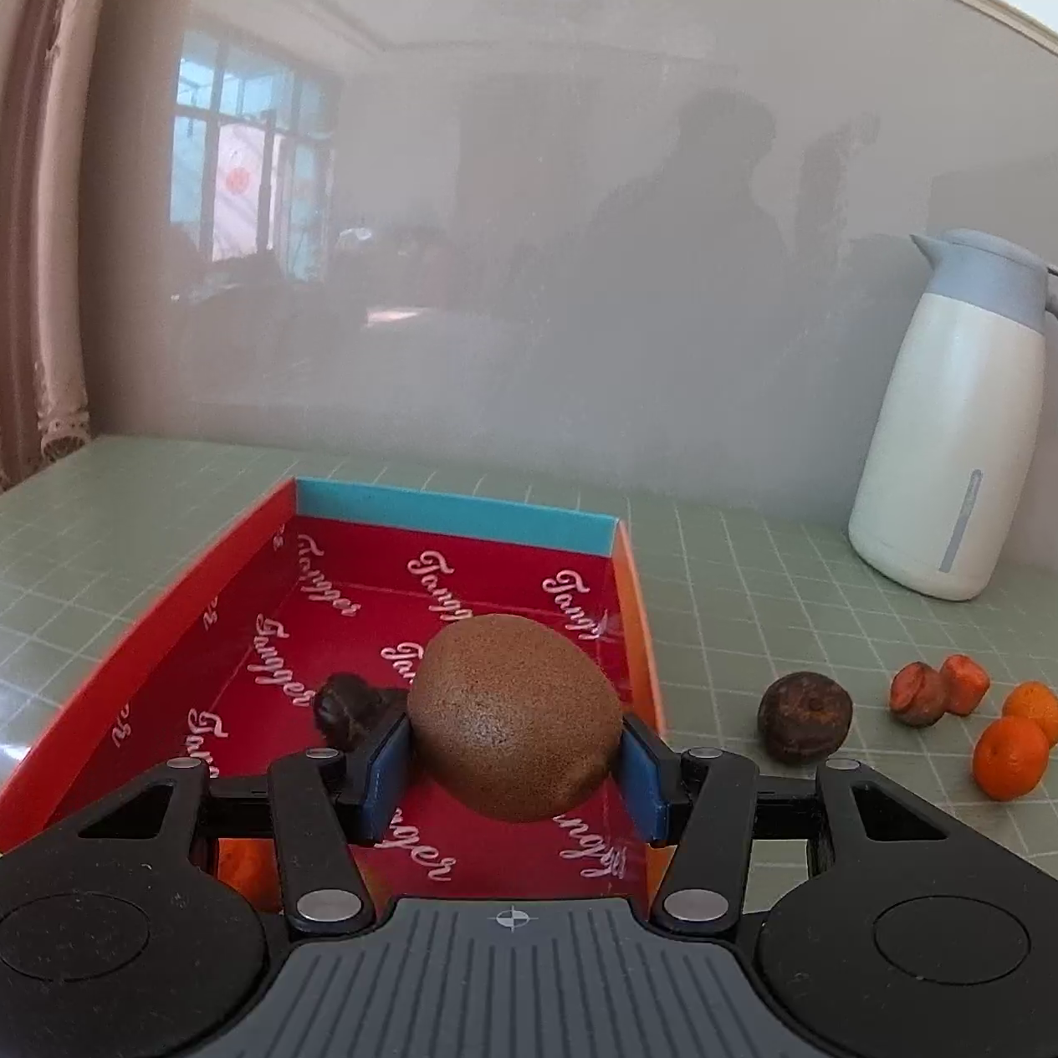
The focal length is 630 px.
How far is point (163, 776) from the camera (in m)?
0.084
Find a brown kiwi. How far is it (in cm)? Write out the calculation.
Pixel: (515, 719)
Opposite edges: (414, 682), (613, 758)
Size in the image = sqrt((613 - 414)^2 + (758 - 682)^2) = 213 px
True size ≈ 4.6 cm
Depth = focal length * true size / size in the image = 630 * 4.6 / 213 = 13.6 cm
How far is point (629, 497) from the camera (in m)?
0.472
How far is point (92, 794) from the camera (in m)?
0.148
